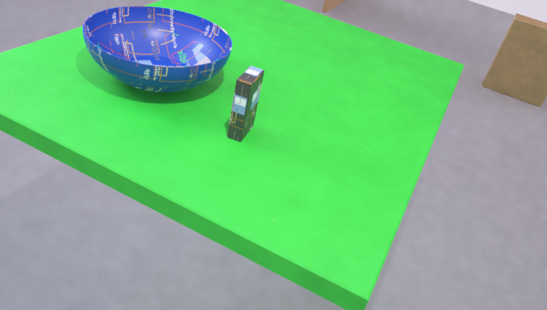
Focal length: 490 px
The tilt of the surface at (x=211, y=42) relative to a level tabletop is 62°.
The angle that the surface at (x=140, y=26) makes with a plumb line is 31°.
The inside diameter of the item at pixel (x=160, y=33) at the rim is 204mm.
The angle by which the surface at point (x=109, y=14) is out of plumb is 6°.
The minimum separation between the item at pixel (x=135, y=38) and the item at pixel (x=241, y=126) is 54mm.
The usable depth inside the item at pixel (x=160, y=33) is 63mm.
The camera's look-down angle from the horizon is 34°.
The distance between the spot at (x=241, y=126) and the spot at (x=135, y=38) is 273mm.
